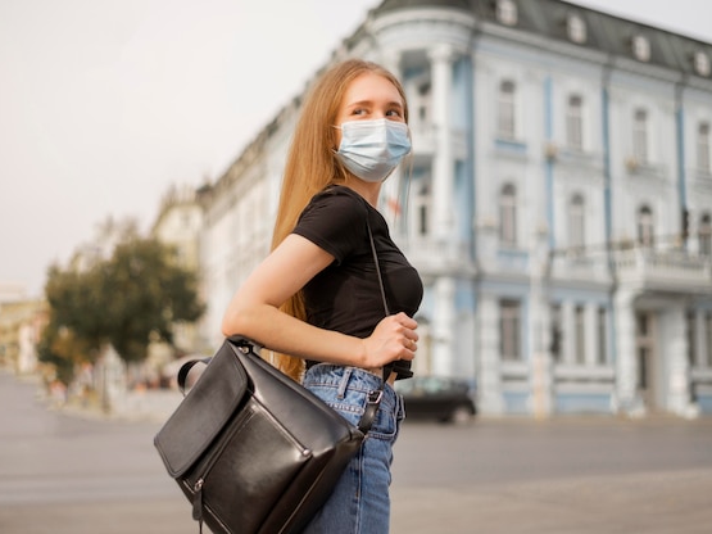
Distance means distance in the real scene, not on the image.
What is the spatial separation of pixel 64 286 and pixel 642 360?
2647cm

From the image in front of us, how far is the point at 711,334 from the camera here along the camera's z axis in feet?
122

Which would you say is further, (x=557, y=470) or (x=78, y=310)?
(x=78, y=310)

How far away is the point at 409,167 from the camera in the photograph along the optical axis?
8.88ft

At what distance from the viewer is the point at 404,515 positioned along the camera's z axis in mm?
7847

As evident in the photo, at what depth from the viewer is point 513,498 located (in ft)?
29.5

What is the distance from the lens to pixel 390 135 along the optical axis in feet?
8.42

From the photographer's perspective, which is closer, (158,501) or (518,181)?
(158,501)

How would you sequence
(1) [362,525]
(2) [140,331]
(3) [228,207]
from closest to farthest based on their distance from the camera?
(1) [362,525] < (2) [140,331] < (3) [228,207]

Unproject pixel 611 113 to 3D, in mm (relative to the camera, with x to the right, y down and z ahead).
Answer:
(9677, -5811, 35327)

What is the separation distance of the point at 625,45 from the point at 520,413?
15319mm

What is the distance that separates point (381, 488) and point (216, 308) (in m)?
56.7

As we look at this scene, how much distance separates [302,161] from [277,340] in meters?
0.56

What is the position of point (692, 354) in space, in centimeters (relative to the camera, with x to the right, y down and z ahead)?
(1312, 343, 3635)

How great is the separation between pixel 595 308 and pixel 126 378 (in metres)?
24.7

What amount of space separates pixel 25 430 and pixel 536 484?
18065 mm

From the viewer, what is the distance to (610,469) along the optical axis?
1273 centimetres

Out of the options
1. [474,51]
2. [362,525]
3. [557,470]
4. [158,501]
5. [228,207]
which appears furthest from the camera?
[228,207]

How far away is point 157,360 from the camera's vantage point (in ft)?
263

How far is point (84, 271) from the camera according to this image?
4556 centimetres

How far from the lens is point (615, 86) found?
35512mm

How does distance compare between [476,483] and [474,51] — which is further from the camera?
[474,51]

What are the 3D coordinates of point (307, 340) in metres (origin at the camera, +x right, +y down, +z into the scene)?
(-0.12, 0.18, 2.24)
